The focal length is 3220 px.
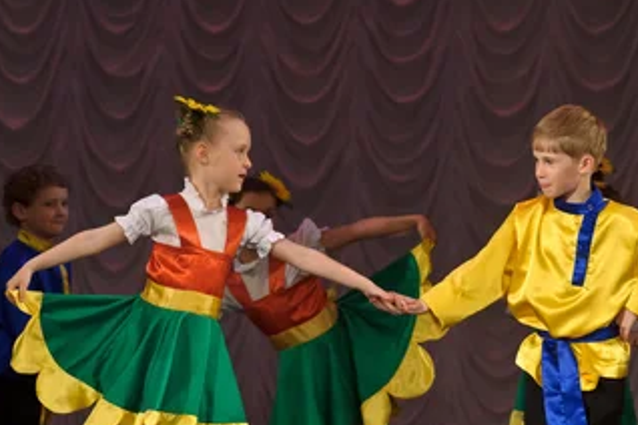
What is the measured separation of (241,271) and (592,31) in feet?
13.4

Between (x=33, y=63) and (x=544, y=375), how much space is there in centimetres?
556

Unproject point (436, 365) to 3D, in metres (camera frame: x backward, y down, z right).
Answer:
(-13.91, 0.66, 0.51)

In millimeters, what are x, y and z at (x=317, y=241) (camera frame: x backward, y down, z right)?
(-11120, 100, -3)

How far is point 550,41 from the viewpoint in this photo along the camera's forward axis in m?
14.1

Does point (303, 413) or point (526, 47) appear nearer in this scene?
point (303, 413)

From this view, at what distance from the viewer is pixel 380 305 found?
9.26 m

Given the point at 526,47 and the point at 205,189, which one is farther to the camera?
the point at 526,47

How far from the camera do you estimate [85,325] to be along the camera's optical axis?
9.39 meters

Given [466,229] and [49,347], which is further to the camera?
[466,229]

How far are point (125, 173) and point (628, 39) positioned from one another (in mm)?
2291

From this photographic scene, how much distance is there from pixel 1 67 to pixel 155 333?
17.0 ft

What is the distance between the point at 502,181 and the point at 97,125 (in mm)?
1789

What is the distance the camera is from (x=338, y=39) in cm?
1411

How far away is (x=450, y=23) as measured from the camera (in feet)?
46.4

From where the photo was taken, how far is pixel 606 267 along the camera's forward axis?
9.11 meters

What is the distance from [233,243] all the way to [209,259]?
107mm

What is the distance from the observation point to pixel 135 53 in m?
14.1

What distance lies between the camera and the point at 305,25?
14.1 m

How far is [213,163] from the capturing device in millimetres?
9309

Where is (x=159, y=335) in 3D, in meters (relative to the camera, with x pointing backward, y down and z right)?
(-9.16, 0.35, -0.45)
